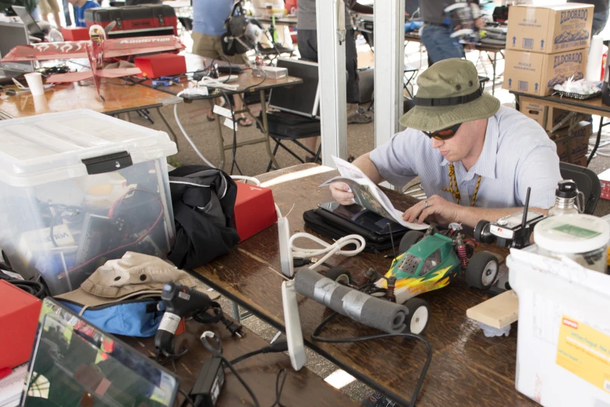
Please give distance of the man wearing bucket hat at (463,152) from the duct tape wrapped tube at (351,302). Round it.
~81 cm
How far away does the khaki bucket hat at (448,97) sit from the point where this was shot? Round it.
~246 cm
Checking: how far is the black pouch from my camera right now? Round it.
~239 cm
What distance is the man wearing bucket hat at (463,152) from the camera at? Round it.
~258 cm
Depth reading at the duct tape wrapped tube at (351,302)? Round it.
~196 cm
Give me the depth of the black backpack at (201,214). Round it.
~235 cm
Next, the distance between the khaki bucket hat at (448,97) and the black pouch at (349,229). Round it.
~48 cm
